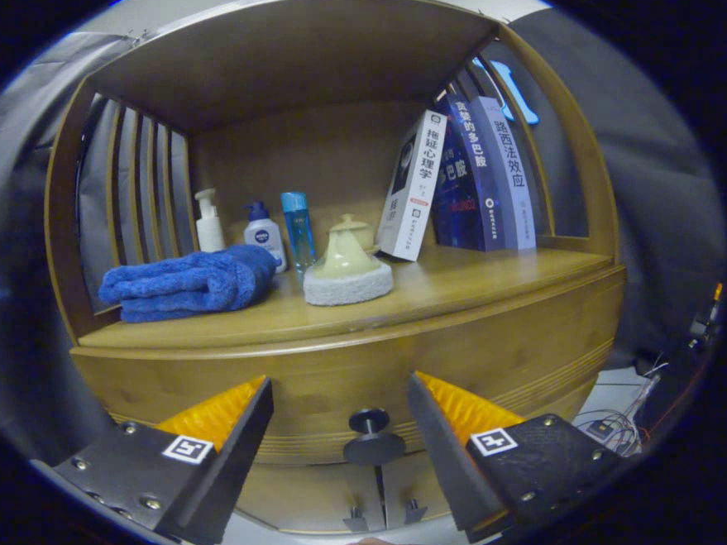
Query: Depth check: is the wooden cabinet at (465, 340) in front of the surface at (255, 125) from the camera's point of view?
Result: Yes
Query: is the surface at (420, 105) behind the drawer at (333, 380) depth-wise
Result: Yes
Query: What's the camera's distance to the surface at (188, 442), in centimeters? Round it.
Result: ~6 centimeters
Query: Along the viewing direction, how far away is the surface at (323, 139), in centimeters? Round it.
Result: ~47 centimeters
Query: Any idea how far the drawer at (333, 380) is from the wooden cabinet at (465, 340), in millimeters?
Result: ~88 millimeters
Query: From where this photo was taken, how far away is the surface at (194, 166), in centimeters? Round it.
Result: ~44 centimeters
